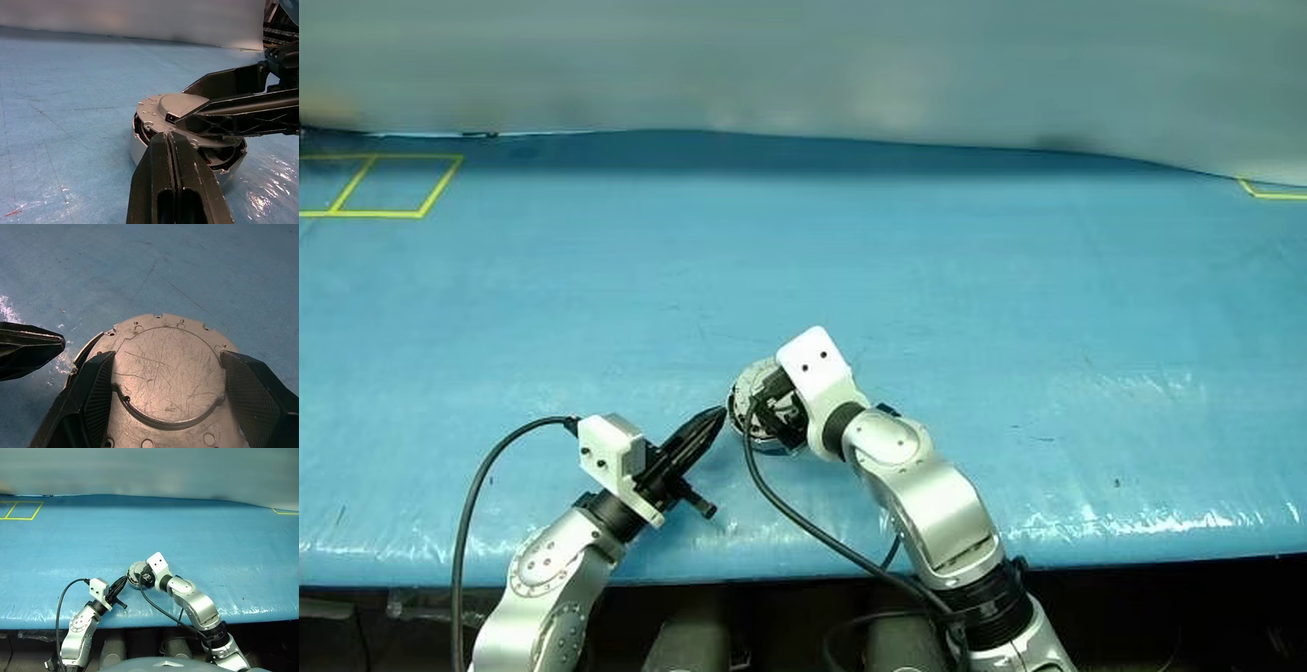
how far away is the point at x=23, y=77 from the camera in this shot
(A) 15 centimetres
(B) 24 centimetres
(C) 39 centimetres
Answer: B
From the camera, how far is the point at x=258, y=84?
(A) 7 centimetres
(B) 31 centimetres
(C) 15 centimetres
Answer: C
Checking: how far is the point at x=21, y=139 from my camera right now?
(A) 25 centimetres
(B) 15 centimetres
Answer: B
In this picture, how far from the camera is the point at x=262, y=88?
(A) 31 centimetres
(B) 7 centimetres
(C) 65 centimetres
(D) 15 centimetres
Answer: D
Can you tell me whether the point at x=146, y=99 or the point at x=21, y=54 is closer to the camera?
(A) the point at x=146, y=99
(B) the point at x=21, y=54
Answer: A
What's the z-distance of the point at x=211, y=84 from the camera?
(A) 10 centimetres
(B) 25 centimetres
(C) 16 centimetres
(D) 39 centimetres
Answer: C
